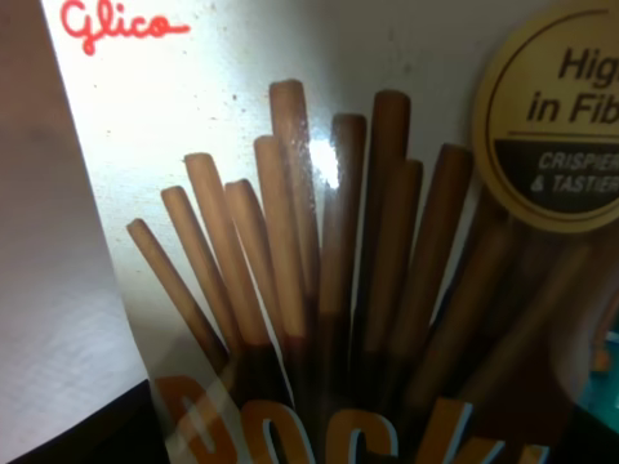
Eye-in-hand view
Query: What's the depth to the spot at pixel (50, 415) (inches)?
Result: 10.1
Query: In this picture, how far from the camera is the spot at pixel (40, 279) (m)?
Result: 0.250
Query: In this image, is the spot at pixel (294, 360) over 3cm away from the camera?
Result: yep
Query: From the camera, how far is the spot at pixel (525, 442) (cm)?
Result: 6.1
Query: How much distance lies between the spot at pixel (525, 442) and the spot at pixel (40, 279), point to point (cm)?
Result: 26.5
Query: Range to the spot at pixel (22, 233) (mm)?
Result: 248
